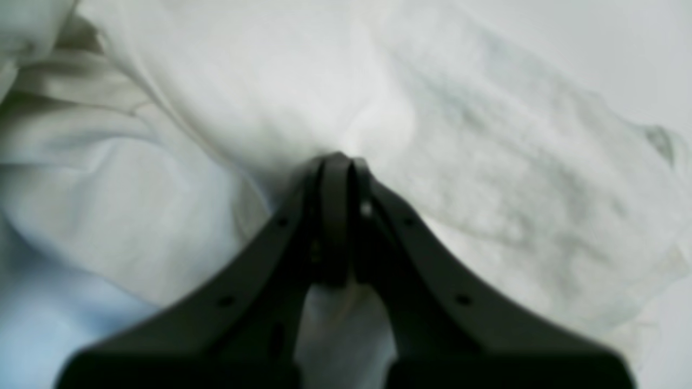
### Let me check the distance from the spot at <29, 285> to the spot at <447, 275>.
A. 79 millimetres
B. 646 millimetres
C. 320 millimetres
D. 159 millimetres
D

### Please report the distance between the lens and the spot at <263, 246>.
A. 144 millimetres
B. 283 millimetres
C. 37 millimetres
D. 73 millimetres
D

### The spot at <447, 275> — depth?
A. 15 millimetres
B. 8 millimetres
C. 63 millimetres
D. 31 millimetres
C

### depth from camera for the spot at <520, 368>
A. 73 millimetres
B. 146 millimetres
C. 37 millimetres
C

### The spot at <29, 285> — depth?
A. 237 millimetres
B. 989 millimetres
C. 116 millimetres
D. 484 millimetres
C

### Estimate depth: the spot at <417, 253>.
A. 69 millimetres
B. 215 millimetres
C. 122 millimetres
A

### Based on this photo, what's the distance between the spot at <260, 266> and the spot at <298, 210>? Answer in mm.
25 millimetres

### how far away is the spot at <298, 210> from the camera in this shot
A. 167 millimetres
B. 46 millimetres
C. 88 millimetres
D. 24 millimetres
C

